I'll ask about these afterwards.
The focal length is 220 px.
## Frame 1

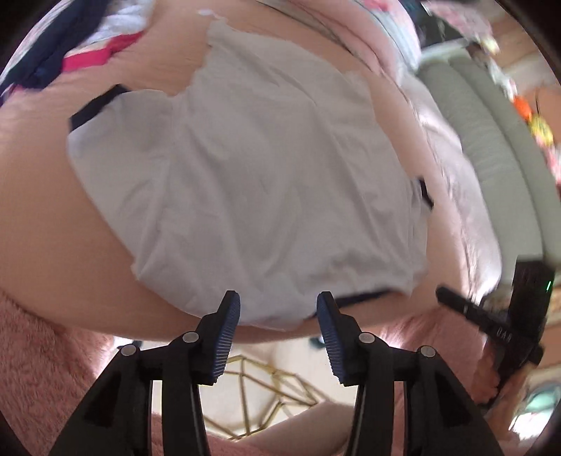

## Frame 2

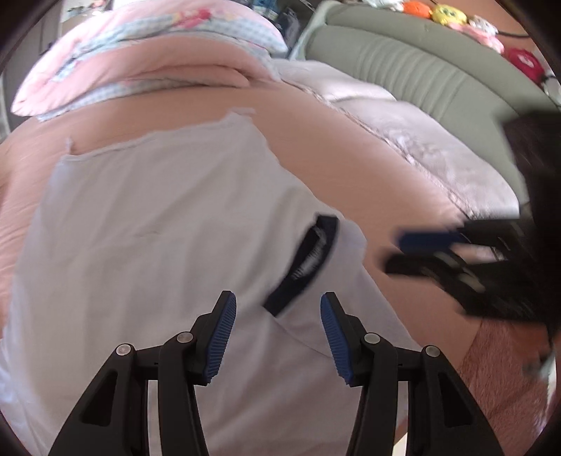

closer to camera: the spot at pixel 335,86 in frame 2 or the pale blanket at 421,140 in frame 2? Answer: the pale blanket at 421,140 in frame 2
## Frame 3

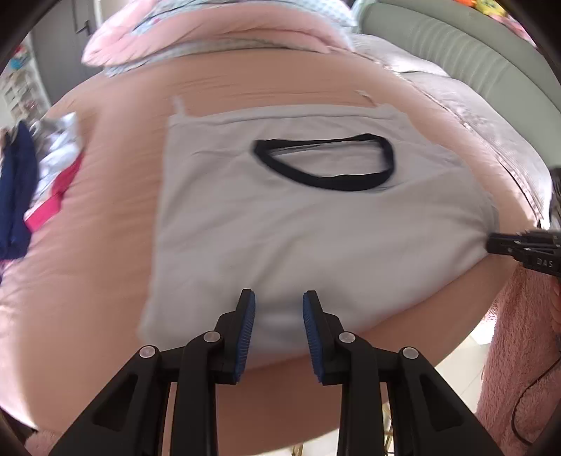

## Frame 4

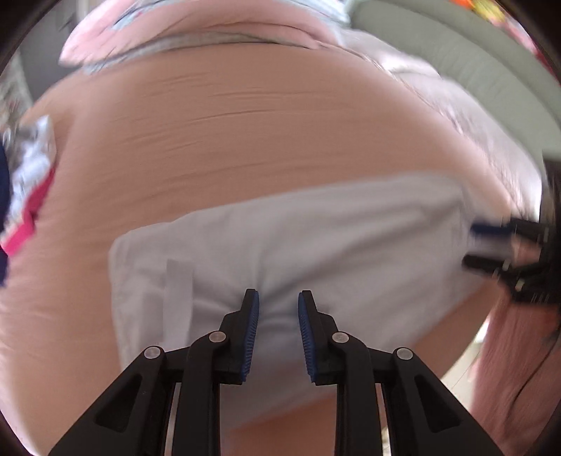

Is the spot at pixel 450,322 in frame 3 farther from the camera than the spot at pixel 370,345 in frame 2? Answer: yes
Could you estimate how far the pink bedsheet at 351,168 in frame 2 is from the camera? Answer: ~323 millimetres
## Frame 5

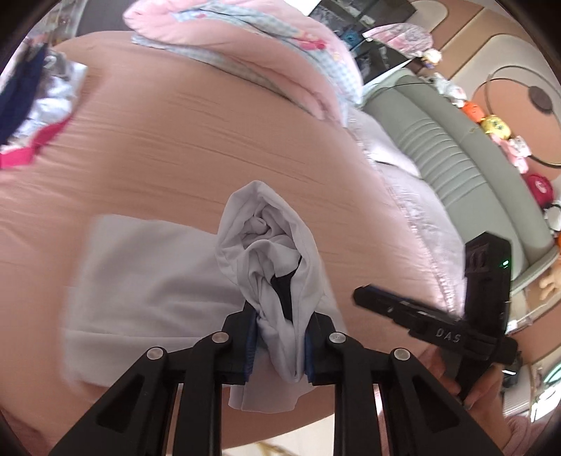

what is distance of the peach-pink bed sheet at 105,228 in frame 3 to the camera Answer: ~178 millimetres
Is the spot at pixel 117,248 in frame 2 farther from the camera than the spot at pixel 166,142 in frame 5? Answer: no
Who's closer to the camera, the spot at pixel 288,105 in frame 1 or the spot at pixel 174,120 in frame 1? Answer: the spot at pixel 174,120 in frame 1
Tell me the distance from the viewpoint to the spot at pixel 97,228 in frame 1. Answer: ~113 millimetres
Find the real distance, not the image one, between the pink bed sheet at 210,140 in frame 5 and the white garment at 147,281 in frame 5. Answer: ~234 millimetres
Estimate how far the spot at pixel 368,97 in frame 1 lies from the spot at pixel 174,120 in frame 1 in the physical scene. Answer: ~394 millimetres
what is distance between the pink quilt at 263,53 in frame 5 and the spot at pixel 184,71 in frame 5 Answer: ~252 millimetres
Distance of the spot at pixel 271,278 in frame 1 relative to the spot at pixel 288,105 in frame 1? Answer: ~197 millimetres
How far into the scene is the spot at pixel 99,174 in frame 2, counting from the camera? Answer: ~216 millimetres
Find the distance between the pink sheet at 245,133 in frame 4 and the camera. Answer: ~197 millimetres
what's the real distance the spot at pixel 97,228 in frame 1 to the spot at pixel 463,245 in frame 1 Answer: ~751 millimetres
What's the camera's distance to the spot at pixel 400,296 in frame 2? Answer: ~195 millimetres
